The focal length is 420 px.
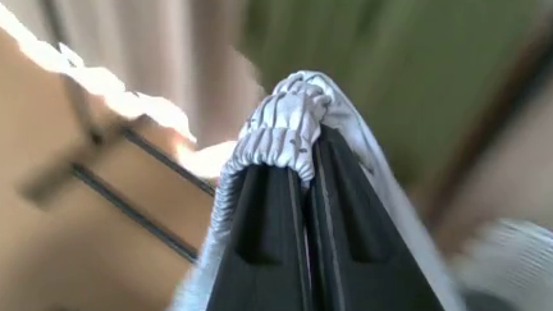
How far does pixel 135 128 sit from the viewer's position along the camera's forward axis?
3.521ft

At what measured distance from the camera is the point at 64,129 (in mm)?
1056

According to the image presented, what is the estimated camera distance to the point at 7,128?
41.06 inches

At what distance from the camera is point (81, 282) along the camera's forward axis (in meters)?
0.830

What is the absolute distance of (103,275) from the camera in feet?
2.765

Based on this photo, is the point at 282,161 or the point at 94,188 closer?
the point at 282,161

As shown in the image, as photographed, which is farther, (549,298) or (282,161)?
(549,298)

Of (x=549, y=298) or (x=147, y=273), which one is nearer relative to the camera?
(x=549, y=298)

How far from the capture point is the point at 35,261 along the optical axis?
2.772 feet

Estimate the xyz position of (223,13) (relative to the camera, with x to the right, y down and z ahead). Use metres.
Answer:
(-0.090, -0.241, 0.697)

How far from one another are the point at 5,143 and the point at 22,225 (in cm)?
25.3

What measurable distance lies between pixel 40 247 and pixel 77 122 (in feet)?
1.158

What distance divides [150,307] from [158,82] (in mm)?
455

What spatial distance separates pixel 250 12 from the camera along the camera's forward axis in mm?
643

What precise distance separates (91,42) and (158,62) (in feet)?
0.890

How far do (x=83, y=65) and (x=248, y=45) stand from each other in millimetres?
556

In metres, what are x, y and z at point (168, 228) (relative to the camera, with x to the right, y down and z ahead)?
(-0.240, 0.163, 0.919)

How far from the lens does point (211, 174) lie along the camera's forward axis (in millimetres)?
1006

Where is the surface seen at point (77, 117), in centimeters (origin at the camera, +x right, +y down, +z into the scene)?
(-52.6, -10.2, 108.0)

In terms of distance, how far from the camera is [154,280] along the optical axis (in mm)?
848

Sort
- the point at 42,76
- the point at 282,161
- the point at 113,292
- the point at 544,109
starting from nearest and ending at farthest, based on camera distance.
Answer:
1. the point at 282,161
2. the point at 544,109
3. the point at 113,292
4. the point at 42,76

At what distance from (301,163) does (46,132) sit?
111.5 centimetres

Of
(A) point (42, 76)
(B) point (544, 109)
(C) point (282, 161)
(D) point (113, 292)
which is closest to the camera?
(C) point (282, 161)
